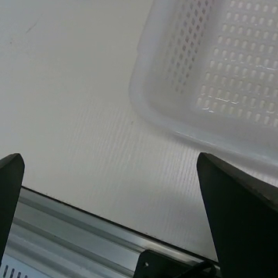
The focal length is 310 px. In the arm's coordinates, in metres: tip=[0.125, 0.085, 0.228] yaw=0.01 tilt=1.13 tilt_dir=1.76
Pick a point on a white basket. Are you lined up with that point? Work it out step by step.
White basket: pixel (267, 50)
Going straight down, the gripper lands at: (178, 177)
Gap right in the image ≈ 0.108 m
Gap up in the image ≈ 0.142 m
Image right, in the arm's axes = (cos(yaw), sin(yaw)) = (cos(0.01), sin(0.01)) = (1.000, 0.010)
Image up, in the arm's axes = (-sin(yaw), cos(yaw)) = (-0.010, 1.000)
Move = gap right × image right + gap up × image up = 0.108 × (1.000, 0.010) + 0.142 × (-0.010, 1.000) = (0.107, 0.143) m
Target = tip + move = (0.125, 0.085) + (0.107, 0.143) = (0.232, 0.228) m
Length of the move = √(0.107² + 0.143²) = 0.179 m
Lined up (within 0.02 m)? 0.179 ≥ 0.02, so no
